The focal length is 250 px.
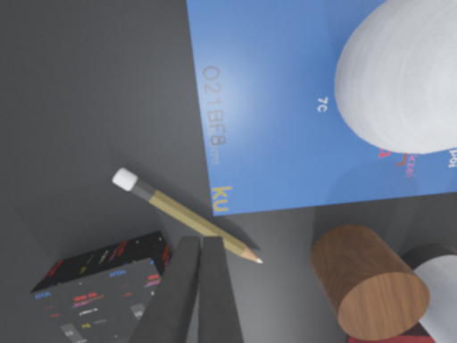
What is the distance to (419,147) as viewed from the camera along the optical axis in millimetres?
99

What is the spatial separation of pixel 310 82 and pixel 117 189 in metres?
0.141

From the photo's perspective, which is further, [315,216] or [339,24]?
[315,216]

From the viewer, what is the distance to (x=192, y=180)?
173 mm

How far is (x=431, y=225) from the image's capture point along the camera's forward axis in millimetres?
195

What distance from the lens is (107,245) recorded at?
0.188m

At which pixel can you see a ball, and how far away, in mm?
(402, 77), 85 mm

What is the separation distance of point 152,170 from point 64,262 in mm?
99

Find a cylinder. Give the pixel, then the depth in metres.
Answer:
(368, 283), 0.147 metres

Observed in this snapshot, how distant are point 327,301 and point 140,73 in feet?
0.759

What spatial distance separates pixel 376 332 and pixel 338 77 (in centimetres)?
16.2

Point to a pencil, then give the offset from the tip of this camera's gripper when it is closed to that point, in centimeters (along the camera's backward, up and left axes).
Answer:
[180,212], offset (-6.4, 0.6, 2.1)

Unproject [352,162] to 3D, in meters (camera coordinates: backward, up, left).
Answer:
(-0.157, 0.005, -0.078)

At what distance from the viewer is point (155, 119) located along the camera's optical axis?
0.156 meters

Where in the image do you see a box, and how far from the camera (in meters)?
(104, 288), 0.163 meters

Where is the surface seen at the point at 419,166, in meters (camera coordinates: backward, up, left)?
(-0.160, 0.003, -0.121)

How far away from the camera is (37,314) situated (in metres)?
0.210

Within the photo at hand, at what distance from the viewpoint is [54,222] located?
0.179m

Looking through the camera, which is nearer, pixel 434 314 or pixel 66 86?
pixel 66 86

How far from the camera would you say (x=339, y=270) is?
16.3 cm

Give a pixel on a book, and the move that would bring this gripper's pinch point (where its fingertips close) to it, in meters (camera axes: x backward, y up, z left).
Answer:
[291, 110], offset (-0.037, 0.069, -0.047)

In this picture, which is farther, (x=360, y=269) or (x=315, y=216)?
(x=315, y=216)
